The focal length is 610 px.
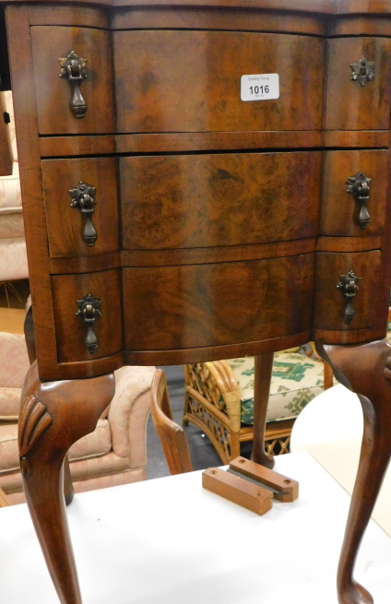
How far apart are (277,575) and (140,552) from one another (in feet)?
0.70

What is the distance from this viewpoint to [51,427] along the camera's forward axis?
699 mm

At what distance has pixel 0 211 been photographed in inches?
66.2

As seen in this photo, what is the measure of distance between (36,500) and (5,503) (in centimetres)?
65

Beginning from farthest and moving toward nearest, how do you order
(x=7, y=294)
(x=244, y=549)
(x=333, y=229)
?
(x=7, y=294) > (x=244, y=549) > (x=333, y=229)

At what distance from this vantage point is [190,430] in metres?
2.82

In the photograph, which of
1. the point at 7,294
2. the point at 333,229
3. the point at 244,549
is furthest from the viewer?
the point at 7,294

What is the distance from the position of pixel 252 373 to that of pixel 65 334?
1827 mm

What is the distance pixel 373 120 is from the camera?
2.38ft

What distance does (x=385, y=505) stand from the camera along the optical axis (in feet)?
3.61

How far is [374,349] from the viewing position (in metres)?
0.80

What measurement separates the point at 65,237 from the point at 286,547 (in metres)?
0.60

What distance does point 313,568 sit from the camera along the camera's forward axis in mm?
890

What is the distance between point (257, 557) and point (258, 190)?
56 cm

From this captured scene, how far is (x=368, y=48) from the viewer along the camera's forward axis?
702mm

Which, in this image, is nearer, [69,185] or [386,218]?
[69,185]

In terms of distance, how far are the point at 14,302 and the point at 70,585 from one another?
53.2 inches

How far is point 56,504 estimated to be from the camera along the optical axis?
2.36 ft

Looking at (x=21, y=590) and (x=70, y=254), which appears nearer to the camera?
(x=70, y=254)

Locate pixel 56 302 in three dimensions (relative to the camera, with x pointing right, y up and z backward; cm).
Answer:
(-15, 0, -68)

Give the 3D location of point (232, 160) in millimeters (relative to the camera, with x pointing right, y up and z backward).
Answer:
(42, 157, -691)

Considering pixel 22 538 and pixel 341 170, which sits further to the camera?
pixel 22 538

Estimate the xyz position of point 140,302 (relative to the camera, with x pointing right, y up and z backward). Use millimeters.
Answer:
(-64, 0, -720)
